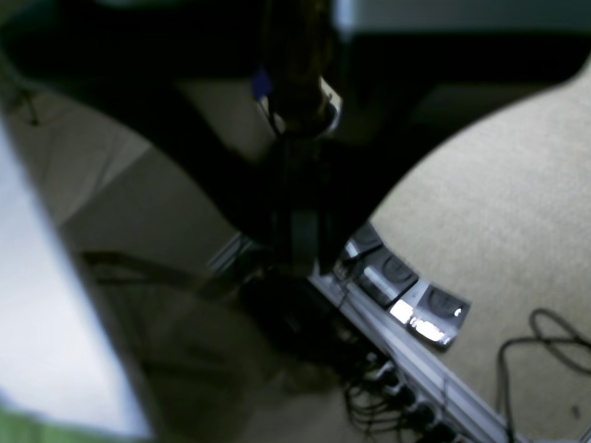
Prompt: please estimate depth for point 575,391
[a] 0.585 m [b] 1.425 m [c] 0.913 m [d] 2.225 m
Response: a

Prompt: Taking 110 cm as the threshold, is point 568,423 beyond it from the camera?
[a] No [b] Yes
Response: a

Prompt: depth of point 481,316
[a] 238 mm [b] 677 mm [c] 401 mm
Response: b

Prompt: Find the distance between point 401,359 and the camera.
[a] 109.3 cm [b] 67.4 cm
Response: b

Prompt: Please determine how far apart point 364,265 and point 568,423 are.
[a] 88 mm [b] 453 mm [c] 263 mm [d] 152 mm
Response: b

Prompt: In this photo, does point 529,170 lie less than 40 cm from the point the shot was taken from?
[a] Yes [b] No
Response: b

